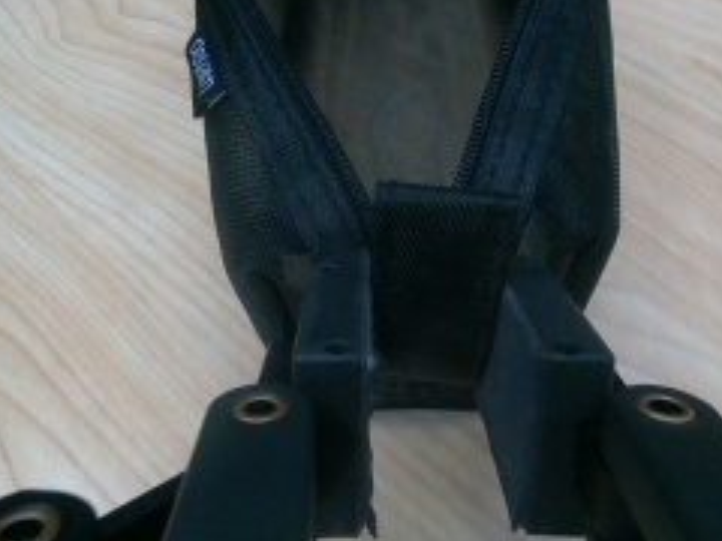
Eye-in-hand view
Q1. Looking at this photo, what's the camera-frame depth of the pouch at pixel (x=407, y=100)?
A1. 8.2 inches

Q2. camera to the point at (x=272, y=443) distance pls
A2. 2.6 inches

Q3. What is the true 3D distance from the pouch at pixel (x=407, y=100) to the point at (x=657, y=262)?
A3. 3.5 inches

